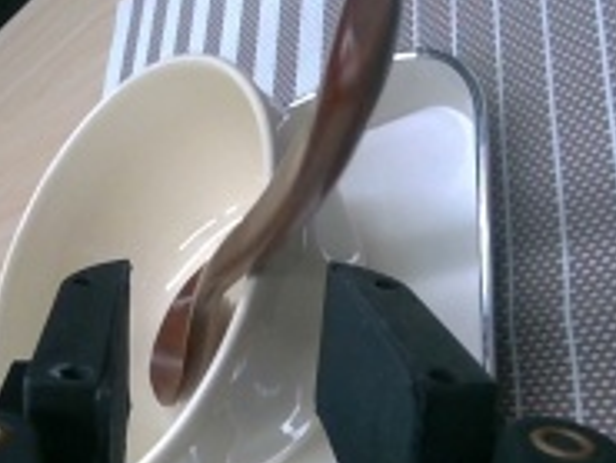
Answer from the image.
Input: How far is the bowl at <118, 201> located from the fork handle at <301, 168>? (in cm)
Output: Approximately 12.2 centimetres
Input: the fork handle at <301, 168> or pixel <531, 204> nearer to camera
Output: The fork handle at <301, 168>
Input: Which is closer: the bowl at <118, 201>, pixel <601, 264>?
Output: Pixel <601, 264>
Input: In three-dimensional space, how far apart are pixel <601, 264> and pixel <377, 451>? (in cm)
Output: Approximately 10.5 centimetres
